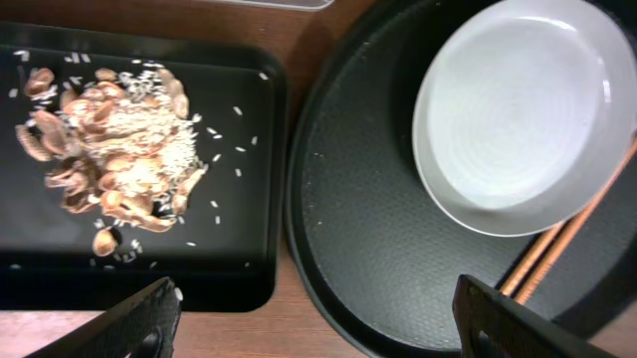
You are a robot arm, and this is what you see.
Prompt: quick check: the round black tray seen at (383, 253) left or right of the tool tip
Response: Right

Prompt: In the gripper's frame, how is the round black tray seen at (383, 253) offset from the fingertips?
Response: 5.7 cm to the right; 11.1 cm down; 15.7 cm forward

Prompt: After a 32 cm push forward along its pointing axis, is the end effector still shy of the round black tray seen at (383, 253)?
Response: No

